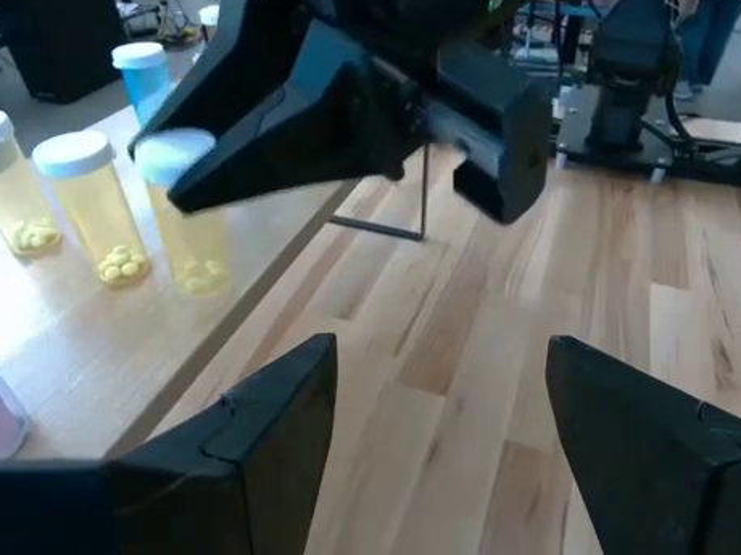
Input: Assess: does a 4cm forward motion of the gripper leave the fingertips short of the pale yellow medicine bottle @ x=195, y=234? Write 1 for yes and 0 for no.
Output: 1
Input: is the pale yellow medicine bottle on the left or right of the robot's hand in this shot?
Output: left
